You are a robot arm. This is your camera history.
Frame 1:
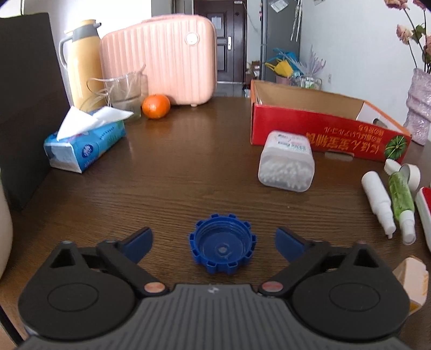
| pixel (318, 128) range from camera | 27.5 cm |
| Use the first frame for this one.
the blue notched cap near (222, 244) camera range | 16.4 cm |
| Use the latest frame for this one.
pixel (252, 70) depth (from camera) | 354.6 cm |
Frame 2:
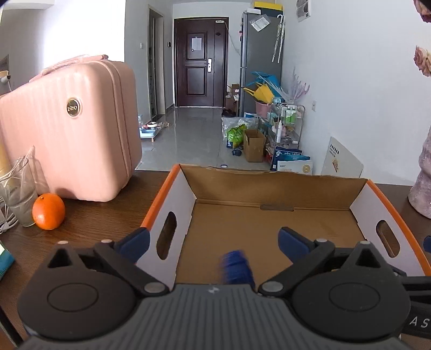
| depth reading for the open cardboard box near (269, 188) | 30.3 cm |
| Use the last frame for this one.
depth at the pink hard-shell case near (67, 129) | 22.8 cm |
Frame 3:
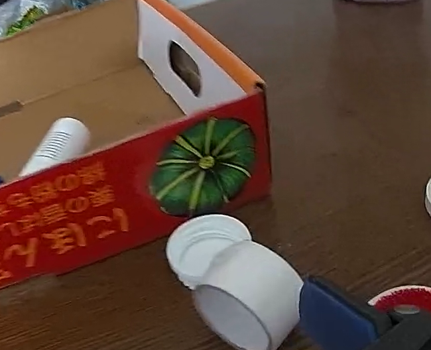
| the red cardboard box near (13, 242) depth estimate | 22.7 cm |
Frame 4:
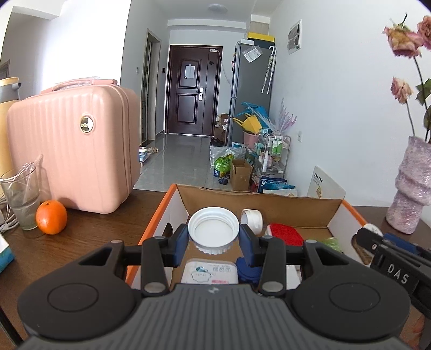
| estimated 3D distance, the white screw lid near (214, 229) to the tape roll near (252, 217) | 18.7 cm |
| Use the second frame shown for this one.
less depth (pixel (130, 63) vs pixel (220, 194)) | pixel (220, 194) |
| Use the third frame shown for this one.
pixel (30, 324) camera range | 23.2 cm |
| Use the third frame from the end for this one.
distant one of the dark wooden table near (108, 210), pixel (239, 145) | pixel (239, 145) |
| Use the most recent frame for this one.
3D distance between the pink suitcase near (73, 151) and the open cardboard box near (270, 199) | 34.7 cm |
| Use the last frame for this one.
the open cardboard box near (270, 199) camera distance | 34.2 cm |
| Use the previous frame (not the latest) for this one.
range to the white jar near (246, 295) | 18.1 cm |
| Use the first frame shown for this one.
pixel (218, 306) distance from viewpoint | 5.0 cm |
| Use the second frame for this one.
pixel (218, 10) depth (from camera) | 309.5 cm |
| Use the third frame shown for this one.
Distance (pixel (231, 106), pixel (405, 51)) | 23.5 cm |
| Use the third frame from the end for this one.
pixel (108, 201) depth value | 32.0 cm |
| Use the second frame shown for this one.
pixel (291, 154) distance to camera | 171.0 cm |
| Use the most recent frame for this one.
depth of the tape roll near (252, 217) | 31.4 cm |
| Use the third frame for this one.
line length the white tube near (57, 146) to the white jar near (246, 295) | 17.8 cm |
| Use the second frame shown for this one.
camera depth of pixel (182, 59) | 376.2 cm |
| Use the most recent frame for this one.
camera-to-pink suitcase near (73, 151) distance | 27.2 cm |
